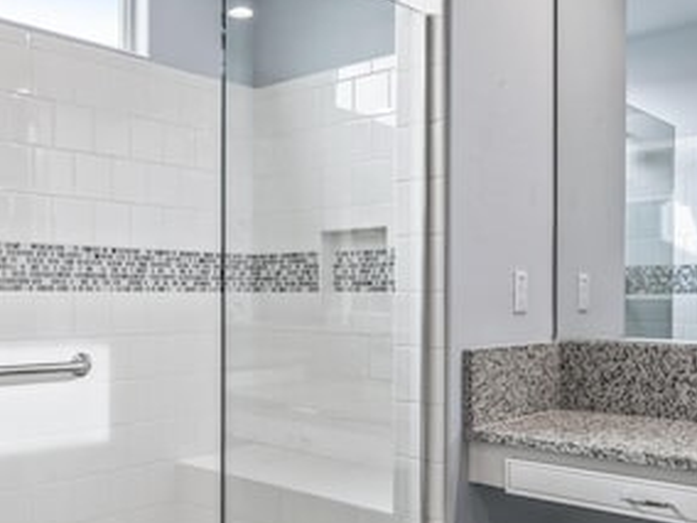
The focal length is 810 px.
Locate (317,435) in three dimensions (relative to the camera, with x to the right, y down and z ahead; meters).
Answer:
(-0.09, 0.46, 2.10)

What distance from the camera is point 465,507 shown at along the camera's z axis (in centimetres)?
227

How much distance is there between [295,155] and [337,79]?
0.86 ft

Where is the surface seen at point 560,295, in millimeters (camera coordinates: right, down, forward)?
(651, 113, 2689)

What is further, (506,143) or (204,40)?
(204,40)

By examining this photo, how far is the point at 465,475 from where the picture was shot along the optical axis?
2.28 m

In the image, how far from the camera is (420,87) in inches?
88.4

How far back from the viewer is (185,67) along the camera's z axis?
3.11 m

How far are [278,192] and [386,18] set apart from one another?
584mm

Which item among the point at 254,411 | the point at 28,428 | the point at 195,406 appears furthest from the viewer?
the point at 195,406

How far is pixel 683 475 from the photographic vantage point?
199 centimetres

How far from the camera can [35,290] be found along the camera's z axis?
8.12 feet

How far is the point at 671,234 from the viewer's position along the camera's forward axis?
2.65 metres

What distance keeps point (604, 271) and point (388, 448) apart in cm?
99

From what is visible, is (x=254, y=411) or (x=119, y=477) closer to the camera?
(x=254, y=411)

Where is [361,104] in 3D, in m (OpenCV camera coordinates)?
(0.02, -0.41, 2.19)

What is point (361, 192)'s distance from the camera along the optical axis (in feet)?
7.16

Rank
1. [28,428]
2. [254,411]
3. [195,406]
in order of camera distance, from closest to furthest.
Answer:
[254,411], [28,428], [195,406]

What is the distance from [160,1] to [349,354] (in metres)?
1.73

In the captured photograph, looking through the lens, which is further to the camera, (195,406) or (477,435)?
(195,406)

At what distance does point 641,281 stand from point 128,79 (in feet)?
6.00

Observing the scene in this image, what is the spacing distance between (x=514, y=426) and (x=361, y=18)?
118 cm

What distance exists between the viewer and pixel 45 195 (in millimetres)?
2510
